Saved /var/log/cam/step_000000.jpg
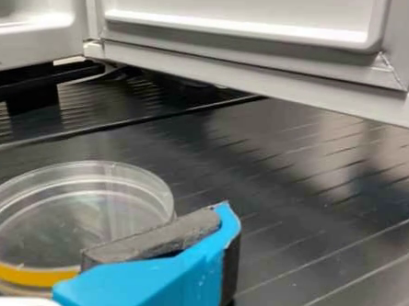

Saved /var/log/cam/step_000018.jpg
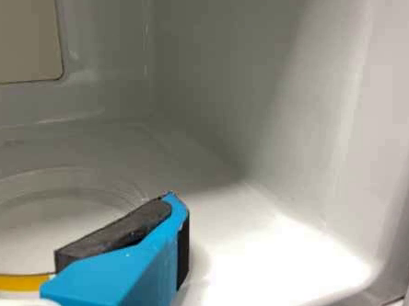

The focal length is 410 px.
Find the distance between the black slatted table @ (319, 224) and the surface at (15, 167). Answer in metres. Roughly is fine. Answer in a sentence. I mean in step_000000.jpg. In the real scene, the black slatted table @ (319, 224) and the surface at (15, 167) are separated by 0.20 metres, point to point.
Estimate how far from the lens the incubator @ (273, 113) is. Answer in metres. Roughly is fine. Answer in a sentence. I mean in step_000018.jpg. The distance from the camera to the incubator @ (273, 113) is 0.24 metres.
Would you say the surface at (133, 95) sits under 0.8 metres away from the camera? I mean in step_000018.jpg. Yes
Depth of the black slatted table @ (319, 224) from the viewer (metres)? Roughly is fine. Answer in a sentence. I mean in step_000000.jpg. By my estimate, the black slatted table @ (319, 224) is 0.22 metres from the camera.
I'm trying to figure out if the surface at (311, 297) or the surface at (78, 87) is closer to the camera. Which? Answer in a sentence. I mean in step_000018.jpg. Looking at the surface at (311, 297) and the surface at (78, 87), what sits nearer the lens is the surface at (311, 297).
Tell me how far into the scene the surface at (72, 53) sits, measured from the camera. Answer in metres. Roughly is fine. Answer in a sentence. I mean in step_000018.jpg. Looking through the camera, the surface at (72, 53) is about 0.34 metres away.
